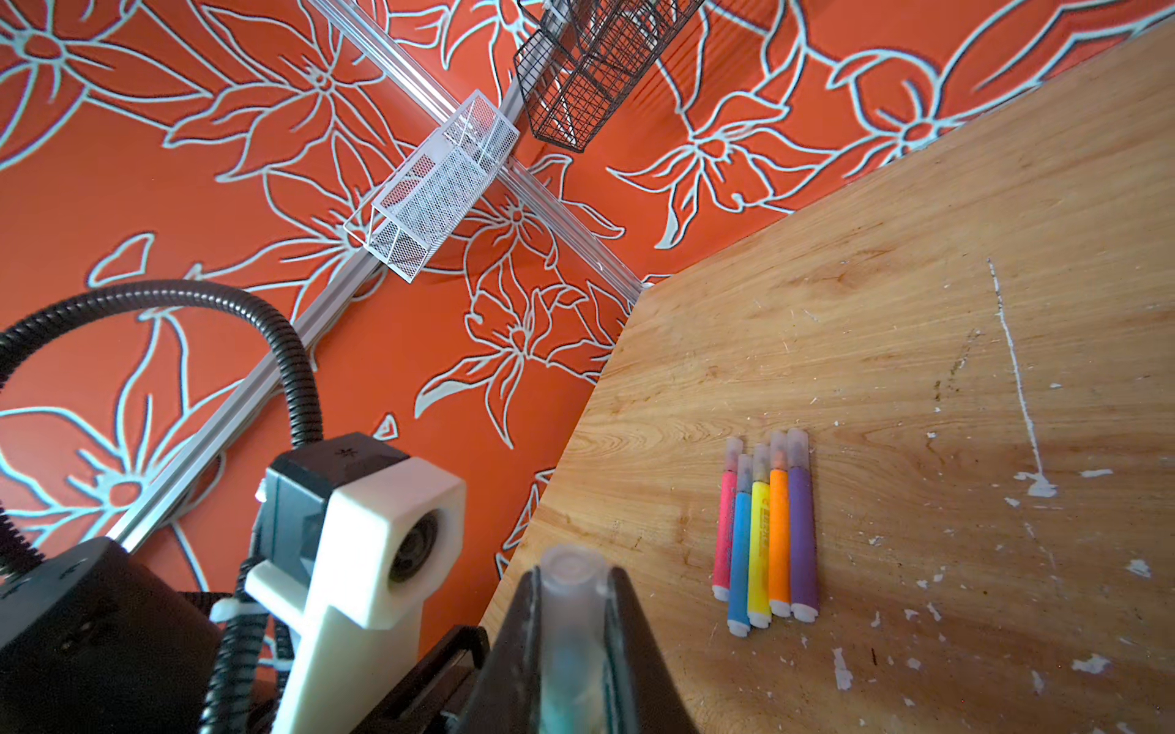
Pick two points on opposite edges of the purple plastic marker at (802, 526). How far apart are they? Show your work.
Physical size ≈ 13.4 cm
Edge pixels: (799, 429), (805, 621)
Size in the image = √((805 − 799)² + (621 − 429)²) = 192 px
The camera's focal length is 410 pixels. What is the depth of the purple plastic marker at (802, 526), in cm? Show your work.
Depth = focal length × physical size ÷ size in the image = 410 × 13.4 ÷ 192 = 28.6 cm
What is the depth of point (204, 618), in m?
0.155
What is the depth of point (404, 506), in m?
0.104
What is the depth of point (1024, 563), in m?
0.204
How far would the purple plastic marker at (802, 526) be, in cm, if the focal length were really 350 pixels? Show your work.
Depth = focal length × physical size ÷ size in the image = 350 × 13.4 ÷ 192 = 24.4 cm
